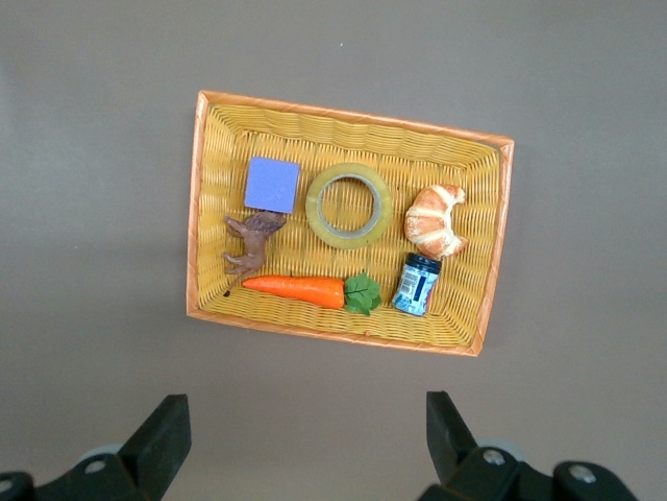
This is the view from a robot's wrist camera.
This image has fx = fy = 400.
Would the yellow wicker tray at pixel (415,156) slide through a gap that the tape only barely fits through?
no
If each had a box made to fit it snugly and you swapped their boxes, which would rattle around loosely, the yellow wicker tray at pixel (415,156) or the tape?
the tape
